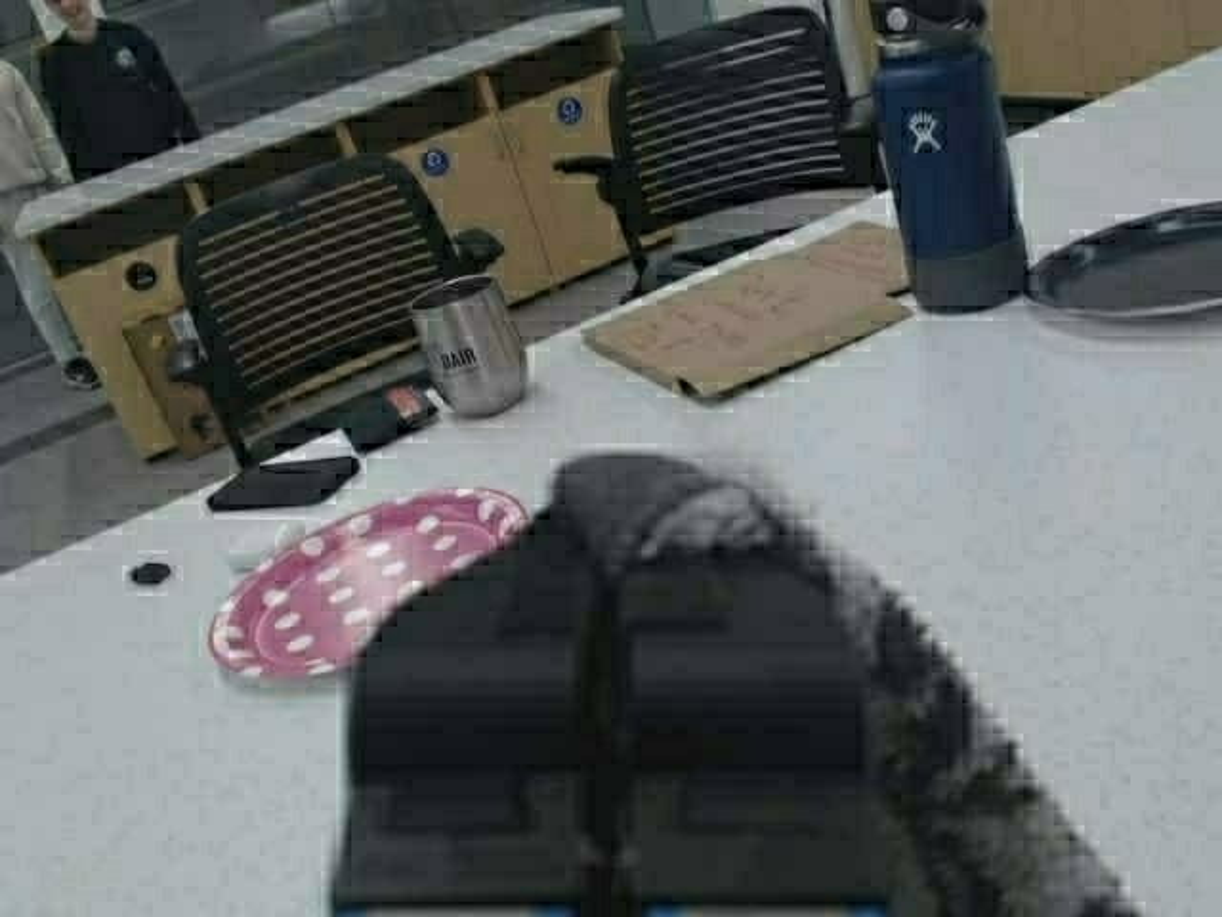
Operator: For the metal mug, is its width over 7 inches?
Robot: no
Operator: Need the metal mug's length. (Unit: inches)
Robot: The span of the metal mug along its longest direction is 4.6 inches.
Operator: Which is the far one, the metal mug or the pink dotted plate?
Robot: Seen from the camera, of the metal mug and the pink dotted plate the further one is the metal mug.
